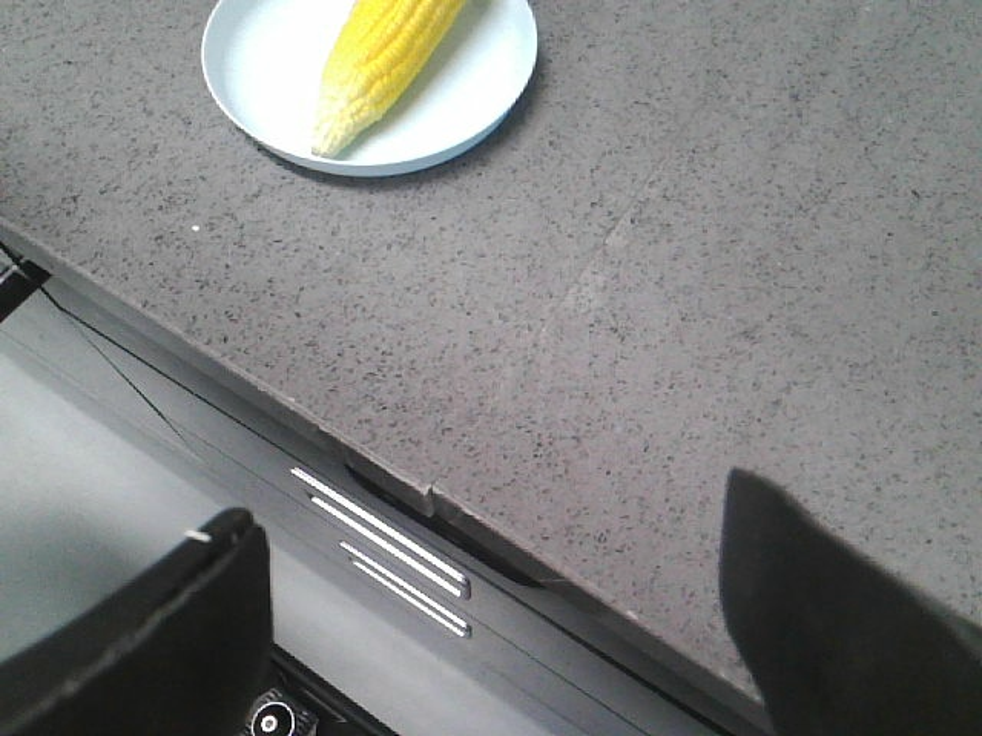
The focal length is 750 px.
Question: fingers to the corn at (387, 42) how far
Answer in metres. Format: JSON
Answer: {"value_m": 0.337}

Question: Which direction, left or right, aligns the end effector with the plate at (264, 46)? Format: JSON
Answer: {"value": "left"}

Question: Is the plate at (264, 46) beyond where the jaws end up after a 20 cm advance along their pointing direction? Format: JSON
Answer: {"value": true}

